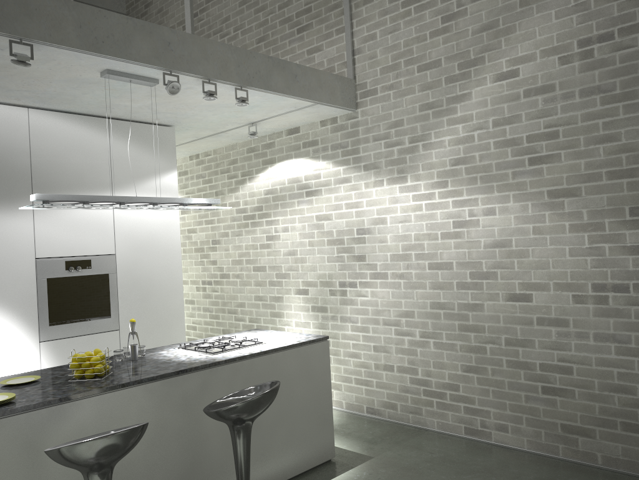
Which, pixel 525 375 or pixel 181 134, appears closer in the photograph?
pixel 525 375

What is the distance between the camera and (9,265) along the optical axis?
14.7 feet

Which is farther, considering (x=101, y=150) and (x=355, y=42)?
(x=355, y=42)

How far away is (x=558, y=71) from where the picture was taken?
4091 mm

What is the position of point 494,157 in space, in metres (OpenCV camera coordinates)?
(1.41, -0.66, 4.45)

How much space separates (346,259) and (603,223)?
2.41m

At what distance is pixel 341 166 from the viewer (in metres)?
5.58

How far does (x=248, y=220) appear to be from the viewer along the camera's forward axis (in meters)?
6.62

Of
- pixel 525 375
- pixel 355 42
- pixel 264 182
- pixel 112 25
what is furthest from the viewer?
pixel 264 182

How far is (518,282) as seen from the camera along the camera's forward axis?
14.3 ft

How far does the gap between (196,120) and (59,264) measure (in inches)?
73.6

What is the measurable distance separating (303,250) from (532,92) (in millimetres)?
2808

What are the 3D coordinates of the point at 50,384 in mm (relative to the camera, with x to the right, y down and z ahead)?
(-1565, 838, 3224)

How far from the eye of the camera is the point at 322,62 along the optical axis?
571cm

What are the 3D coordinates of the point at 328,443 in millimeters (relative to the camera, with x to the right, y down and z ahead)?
(71, 1592, 4338)

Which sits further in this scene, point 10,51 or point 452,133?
point 452,133

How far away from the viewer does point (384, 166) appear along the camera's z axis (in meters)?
5.20

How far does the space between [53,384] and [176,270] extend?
8.03ft

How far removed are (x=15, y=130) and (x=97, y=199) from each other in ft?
4.69

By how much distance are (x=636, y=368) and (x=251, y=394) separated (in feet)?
8.59

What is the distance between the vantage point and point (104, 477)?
2553mm

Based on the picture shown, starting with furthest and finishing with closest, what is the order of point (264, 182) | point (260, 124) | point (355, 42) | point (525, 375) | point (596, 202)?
point (264, 182) > point (260, 124) > point (355, 42) > point (525, 375) > point (596, 202)

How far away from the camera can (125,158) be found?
5.25 metres
